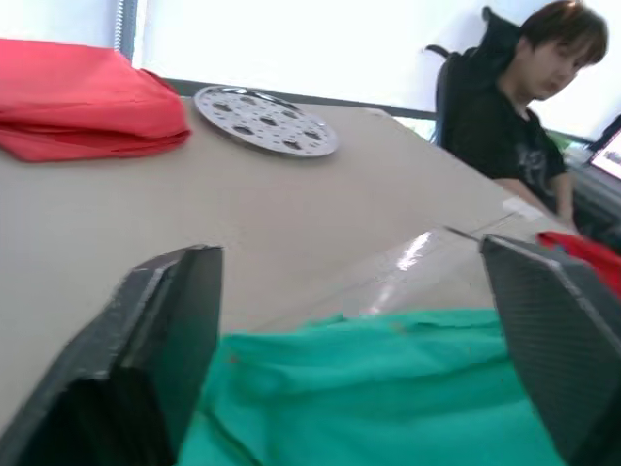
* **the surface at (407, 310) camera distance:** 35 centimetres.
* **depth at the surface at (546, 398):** 7 centimetres.
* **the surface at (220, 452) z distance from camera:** 19 centimetres.
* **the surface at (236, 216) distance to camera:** 40 centimetres.
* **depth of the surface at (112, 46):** 70 centimetres.
